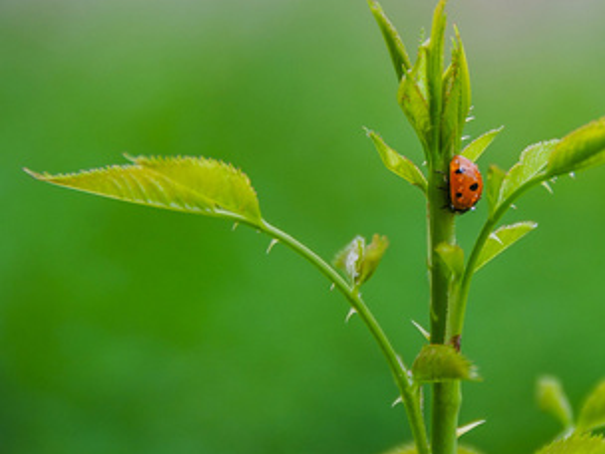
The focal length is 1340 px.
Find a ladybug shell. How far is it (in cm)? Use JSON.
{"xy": [464, 184], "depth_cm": 16.9}
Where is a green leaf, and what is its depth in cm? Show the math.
Pixel: (172, 186)
Endpoints: (26, 170), (257, 198)
Size in pixels = sqrt((257 - 26)^2 + (198 - 170)^2) = 233 px
Physical size: about 2.8 cm
Depth = focal length * physical size / size in pixels = 1340 * 2.8 / 233 = 16.1 cm
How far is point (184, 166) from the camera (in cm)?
16.2
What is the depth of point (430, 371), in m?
0.16
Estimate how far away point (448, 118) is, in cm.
16.8
